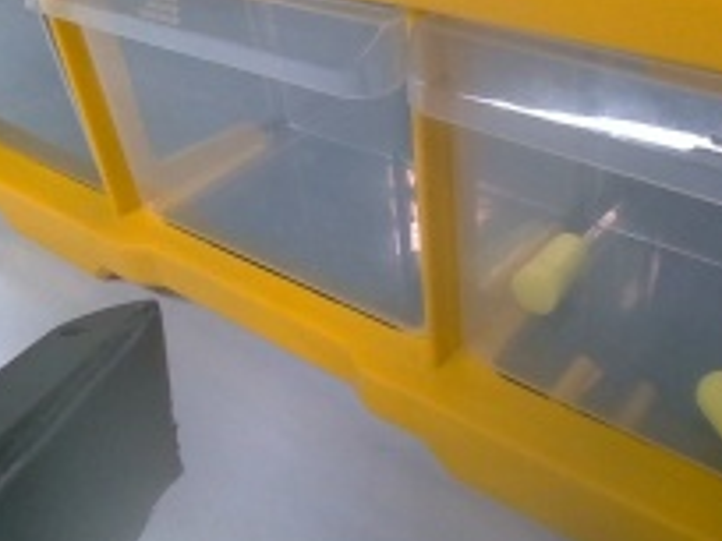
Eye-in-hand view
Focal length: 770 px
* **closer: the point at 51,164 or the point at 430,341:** The point at 430,341.
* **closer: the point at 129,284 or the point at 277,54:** The point at 277,54.
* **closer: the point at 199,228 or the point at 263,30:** The point at 263,30.
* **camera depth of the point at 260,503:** 0.182 m.
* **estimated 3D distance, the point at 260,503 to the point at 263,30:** 0.105 m.
